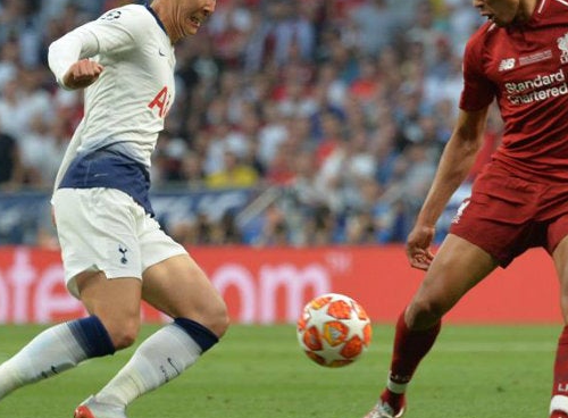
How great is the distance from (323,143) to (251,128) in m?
1.54

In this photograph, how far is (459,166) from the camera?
15.2 meters

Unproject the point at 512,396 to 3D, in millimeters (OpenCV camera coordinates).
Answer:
(1477, 1213, 20820)

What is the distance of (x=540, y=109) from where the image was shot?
14.4 metres

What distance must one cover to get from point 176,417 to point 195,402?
174cm

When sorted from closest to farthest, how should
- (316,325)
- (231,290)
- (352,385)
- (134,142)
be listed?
(134,142)
(316,325)
(352,385)
(231,290)

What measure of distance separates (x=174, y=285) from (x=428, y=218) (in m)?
1.57

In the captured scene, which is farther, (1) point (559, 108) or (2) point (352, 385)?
(2) point (352, 385)

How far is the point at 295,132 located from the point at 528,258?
6842mm

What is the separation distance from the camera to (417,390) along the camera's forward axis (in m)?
22.0

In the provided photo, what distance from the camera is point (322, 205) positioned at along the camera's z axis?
1535 inches

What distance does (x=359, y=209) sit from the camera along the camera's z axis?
128 ft

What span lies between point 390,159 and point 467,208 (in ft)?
83.7

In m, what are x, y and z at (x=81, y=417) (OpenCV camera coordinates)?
(-0.84, 0.86, 13.34)

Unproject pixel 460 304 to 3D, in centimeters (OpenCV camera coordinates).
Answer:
(203, 111, 3717)

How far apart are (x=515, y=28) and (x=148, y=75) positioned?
172 cm

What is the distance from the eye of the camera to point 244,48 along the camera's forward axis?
47.8 metres

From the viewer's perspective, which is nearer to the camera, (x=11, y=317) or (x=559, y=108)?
(x=559, y=108)

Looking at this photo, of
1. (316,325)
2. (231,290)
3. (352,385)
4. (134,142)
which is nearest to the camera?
(134,142)

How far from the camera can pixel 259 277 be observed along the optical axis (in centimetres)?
3741

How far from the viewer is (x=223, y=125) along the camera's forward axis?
43.8m

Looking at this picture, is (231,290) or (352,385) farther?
(231,290)

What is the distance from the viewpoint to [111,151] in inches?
549
